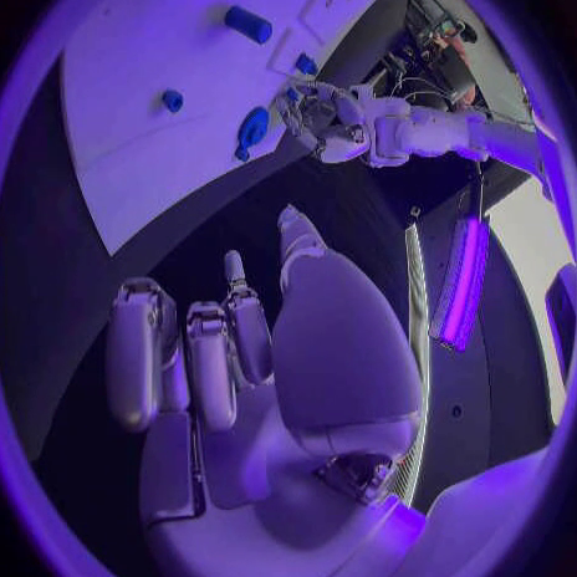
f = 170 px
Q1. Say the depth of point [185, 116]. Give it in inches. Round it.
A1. Looks like 4 in.

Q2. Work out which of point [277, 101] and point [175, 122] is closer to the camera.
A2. Going with point [175, 122].

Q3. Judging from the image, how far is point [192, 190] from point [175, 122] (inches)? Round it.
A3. That's roughly 5 in.

